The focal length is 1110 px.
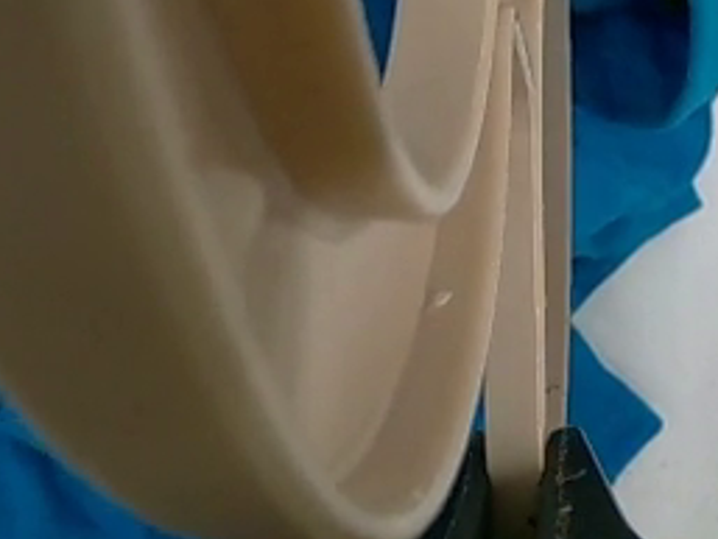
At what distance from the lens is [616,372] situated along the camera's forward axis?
36.4 cm

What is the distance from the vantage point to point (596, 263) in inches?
14.31

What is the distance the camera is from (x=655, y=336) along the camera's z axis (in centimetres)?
37.1

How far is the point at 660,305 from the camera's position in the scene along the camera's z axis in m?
0.374

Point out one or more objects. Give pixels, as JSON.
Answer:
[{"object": "hanger", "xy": [512, 141]}]

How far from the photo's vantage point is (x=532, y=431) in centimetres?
12.0

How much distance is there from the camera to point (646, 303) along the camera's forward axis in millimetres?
373

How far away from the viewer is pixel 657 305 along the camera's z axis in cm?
37.4
